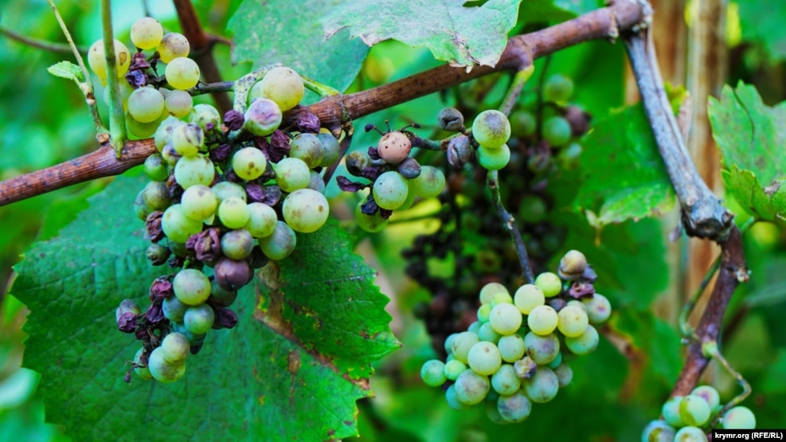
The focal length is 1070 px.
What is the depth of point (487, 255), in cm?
49.2
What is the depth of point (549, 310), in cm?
37.2
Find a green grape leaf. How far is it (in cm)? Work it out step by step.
Pixel: (623, 170)
Edge pixels: (619, 221), (624, 108)
Size in pixels = sqrt((624 - 619)**2 + (221 - 108)**2) = 113 px
True size ~ 4.8 cm
Distance from the camera = focal length * true size / size in pixels = 1070 * 4.8 / 113 = 45.5 cm
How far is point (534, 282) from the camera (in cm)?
39.2
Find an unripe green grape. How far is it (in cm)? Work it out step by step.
Pixel: (279, 88)
Edge pixels: (252, 88), (304, 88)
Size in pixels = 304 - 252 = 52 px
True size ~ 1.7 cm
Distance from the camera = focal length * true size / size in pixels = 1070 * 1.7 / 52 = 35.0 cm
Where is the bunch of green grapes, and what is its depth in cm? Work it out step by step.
Pixel: (522, 342)
Edge pixels: (447, 403), (594, 277)
Size in pixels = sqrt((594 - 447)**2 + (403 - 277)**2) = 194 px
True size ~ 6.9 cm
Distance from the camera = focal length * true size / size in pixels = 1070 * 6.9 / 194 = 38.1 cm
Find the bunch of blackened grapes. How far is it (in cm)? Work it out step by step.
Pixel: (222, 213)
Edge pixels: (141, 376), (294, 72)
Size in pixels = sqrt((294 - 141)**2 + (376 - 72)**2) = 340 px
True size ~ 10.6 cm
Distance from the camera = focal length * true size / size in pixels = 1070 * 10.6 / 340 = 33.4 cm
